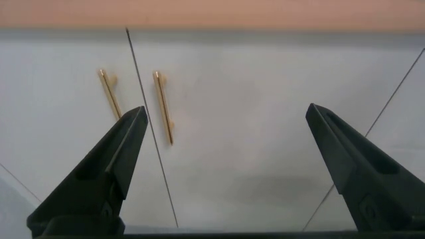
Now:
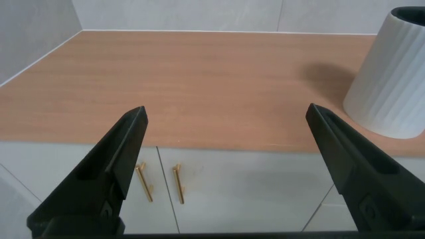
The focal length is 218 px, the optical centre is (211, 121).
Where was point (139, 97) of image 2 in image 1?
out of view
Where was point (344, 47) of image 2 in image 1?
out of view
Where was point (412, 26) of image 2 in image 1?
out of view
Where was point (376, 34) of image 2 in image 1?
out of view
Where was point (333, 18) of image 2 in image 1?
out of view
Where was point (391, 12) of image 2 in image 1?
out of view
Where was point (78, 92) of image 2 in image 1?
out of view
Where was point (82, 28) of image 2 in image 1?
out of view
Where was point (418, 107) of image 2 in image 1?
out of view
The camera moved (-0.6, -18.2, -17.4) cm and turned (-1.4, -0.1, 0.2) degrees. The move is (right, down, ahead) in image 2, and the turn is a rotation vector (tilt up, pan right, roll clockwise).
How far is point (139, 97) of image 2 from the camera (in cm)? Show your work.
Same point in image 1: out of view, so can't triangulate
Depth by eye ~ 51.2 cm
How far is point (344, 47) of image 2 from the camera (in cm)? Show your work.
Same point in image 1: out of view, so can't triangulate
Depth by eye ~ 75.2 cm
